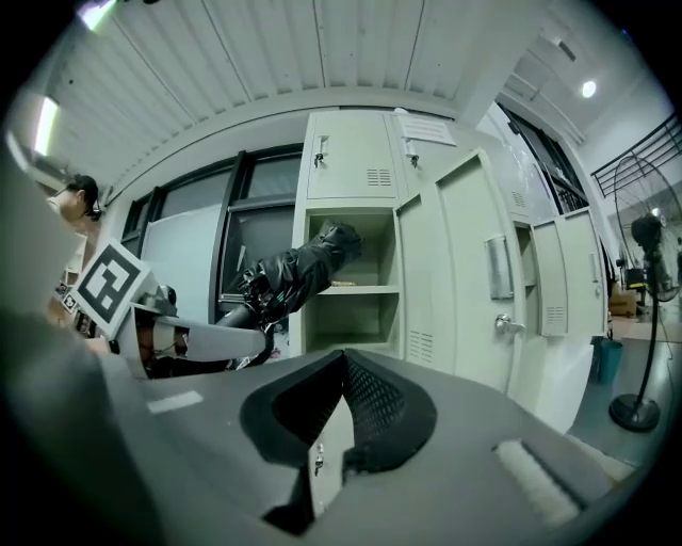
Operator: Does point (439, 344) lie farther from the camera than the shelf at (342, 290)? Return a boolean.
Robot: False
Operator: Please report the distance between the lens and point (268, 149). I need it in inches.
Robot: 52.9 in.
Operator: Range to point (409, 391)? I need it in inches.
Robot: About 2.2 in from the camera.
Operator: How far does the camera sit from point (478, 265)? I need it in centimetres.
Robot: That's 20.1 cm.
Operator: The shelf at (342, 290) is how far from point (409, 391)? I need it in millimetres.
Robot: About 381 mm, straight-line.
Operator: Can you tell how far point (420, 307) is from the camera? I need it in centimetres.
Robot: 32.1 cm.
